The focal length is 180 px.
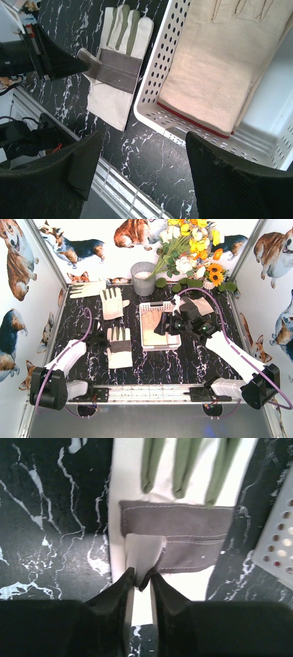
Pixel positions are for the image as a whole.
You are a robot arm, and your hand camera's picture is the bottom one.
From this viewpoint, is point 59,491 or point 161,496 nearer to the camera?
point 59,491

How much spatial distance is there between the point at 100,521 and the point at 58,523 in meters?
0.036

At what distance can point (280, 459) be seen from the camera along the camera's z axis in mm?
205

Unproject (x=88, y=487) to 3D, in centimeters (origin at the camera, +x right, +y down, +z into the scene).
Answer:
(-4.6, -5.2, 14.9)

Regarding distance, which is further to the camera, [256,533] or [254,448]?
[256,533]

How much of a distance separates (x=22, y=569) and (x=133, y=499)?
11.8 centimetres

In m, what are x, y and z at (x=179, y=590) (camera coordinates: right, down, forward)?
(0.046, 0.053, 0.229)

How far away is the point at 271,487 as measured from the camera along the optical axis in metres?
0.219

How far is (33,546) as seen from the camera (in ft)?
0.503

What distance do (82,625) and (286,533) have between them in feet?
0.851

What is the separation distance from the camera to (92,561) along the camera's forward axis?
179 millimetres

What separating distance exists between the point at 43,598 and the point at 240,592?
28.1cm

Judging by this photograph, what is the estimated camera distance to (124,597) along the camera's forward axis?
0.282 ft

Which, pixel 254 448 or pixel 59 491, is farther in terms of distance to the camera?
pixel 254 448

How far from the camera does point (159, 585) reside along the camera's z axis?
0.102 meters

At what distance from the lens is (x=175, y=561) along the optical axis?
0.209 meters

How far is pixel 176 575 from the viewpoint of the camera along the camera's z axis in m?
0.218
